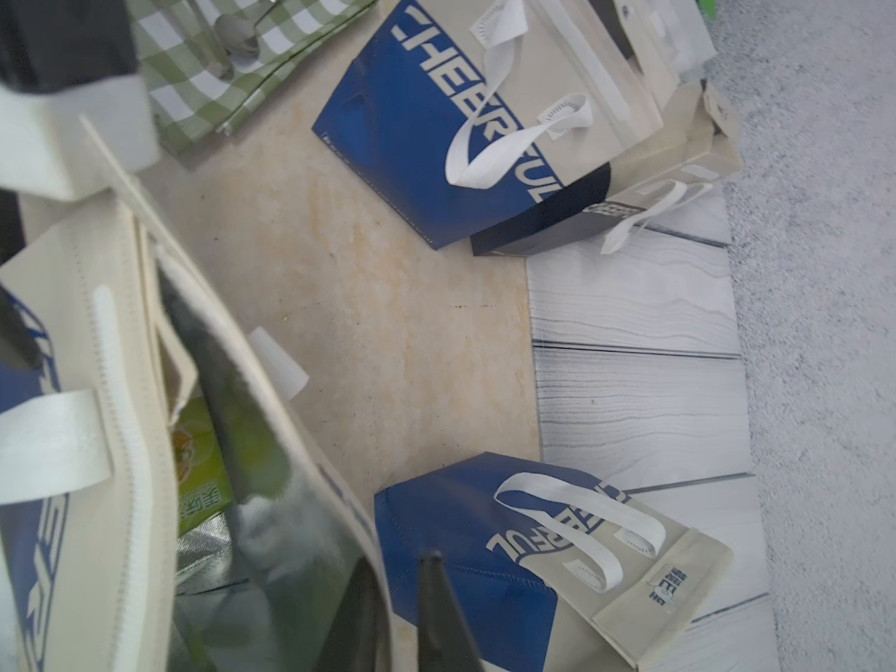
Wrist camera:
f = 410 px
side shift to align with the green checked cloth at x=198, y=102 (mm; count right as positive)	-172
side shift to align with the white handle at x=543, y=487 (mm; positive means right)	+131
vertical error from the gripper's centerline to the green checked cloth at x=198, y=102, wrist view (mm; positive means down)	-97
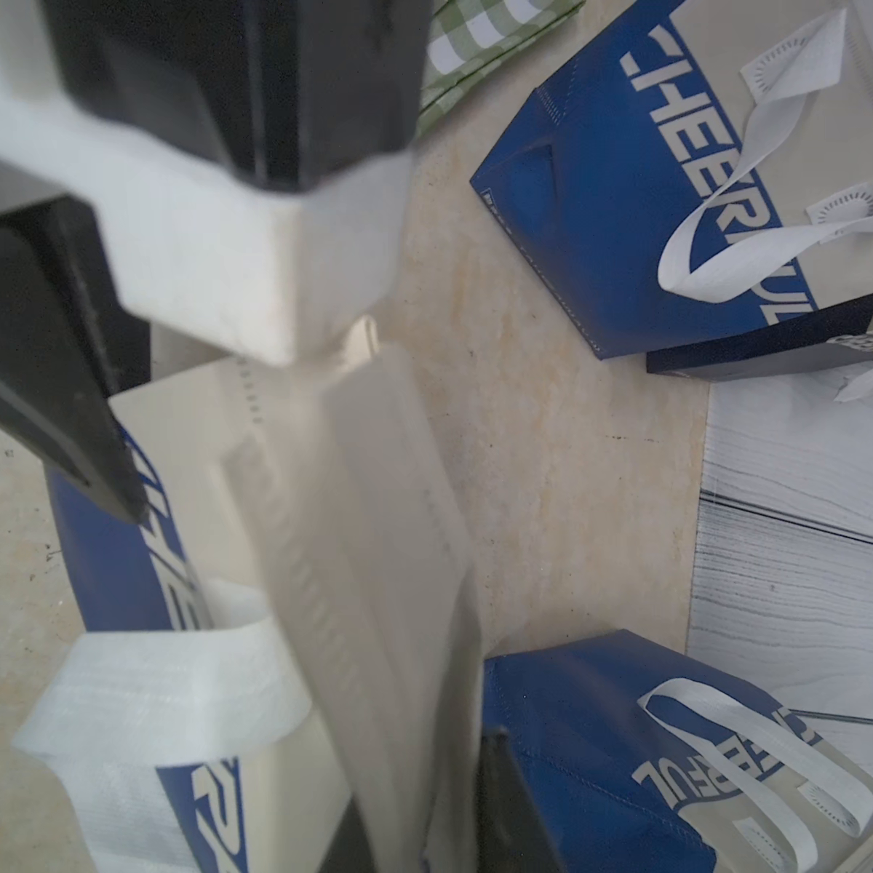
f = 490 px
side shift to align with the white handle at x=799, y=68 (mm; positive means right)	+155
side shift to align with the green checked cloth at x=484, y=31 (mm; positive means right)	+26
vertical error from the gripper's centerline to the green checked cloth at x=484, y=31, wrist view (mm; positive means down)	-193
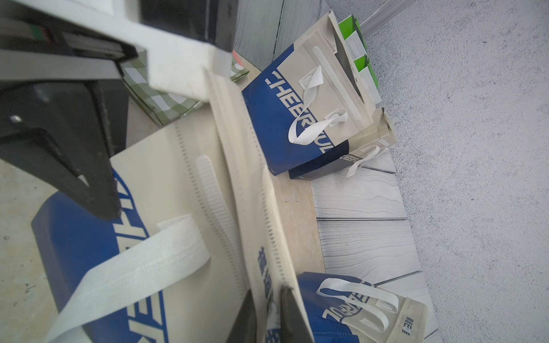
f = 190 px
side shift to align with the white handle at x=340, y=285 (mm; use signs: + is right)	+130
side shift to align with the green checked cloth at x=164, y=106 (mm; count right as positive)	-181
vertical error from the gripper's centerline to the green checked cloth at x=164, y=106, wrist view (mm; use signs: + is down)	-50
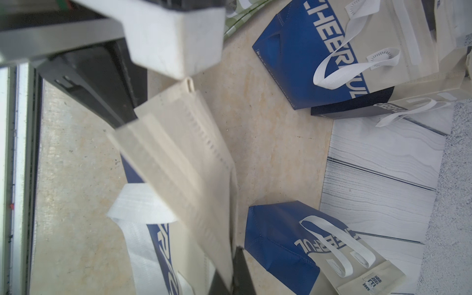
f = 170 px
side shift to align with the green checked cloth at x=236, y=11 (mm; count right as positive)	+4
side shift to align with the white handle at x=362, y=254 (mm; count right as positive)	+243
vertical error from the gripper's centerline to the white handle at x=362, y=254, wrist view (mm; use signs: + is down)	+203
